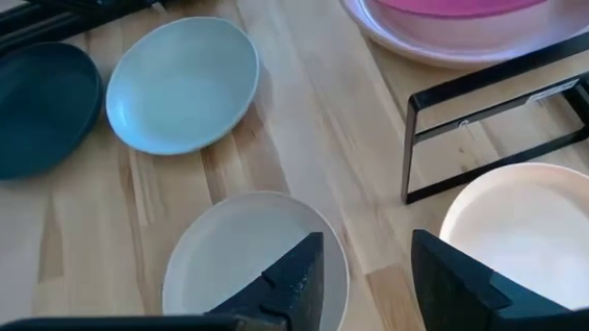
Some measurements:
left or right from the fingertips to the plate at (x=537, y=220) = right
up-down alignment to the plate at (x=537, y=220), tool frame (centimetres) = 8.9 down
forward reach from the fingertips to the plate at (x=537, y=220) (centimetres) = 20.2
